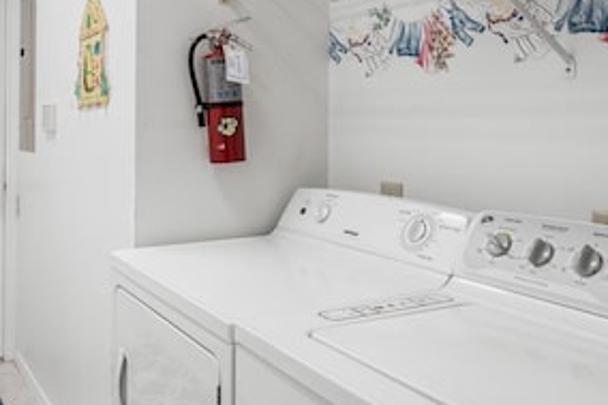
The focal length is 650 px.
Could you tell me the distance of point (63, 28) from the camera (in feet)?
7.98

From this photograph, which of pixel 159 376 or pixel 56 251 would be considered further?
pixel 56 251

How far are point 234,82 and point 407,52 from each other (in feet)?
1.60

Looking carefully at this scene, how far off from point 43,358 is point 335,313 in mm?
2103

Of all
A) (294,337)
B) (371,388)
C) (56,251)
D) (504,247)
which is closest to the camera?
(371,388)

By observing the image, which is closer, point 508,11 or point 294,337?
point 294,337

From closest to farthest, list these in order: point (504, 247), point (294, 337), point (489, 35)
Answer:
1. point (294, 337)
2. point (504, 247)
3. point (489, 35)

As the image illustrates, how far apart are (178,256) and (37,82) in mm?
1632

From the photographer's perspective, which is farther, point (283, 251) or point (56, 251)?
point (56, 251)

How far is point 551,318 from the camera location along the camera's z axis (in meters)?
1.20

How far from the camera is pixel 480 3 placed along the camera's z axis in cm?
162

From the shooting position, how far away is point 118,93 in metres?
1.85

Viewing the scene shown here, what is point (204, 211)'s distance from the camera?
1884mm

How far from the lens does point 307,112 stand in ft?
6.81

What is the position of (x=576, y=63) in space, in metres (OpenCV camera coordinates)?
(0.57, -0.30, 1.45)

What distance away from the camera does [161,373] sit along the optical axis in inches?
55.7

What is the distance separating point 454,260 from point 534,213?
10.5 inches

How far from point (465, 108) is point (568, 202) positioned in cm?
35

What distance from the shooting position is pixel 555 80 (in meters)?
1.49

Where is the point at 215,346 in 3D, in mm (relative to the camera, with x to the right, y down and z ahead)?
(-168, 258, 1210)

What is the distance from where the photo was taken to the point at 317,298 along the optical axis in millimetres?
1308

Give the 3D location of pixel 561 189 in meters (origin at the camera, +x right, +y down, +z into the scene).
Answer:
(0.55, -0.04, 1.50)

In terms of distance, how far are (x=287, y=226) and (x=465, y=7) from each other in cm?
78
